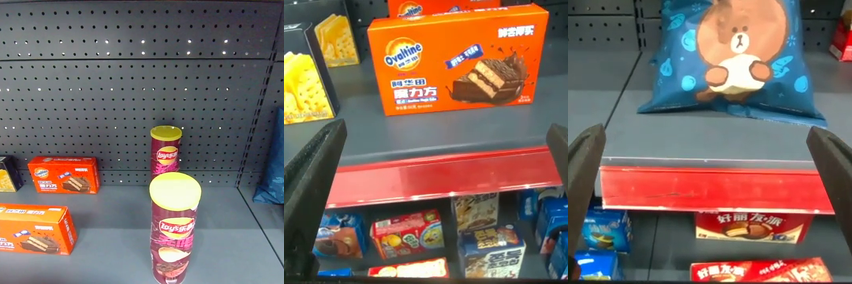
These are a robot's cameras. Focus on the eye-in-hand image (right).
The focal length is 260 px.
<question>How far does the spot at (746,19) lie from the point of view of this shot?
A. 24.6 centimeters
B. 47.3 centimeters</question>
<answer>A</answer>
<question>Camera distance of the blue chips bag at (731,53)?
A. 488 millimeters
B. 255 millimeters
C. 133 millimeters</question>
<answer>B</answer>
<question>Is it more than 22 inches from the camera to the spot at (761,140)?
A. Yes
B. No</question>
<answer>B</answer>
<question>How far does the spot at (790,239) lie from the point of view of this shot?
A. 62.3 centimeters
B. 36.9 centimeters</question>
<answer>A</answer>
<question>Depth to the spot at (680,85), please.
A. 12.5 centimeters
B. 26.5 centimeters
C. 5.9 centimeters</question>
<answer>B</answer>
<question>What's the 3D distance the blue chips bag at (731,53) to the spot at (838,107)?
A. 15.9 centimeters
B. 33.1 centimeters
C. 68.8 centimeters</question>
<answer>A</answer>
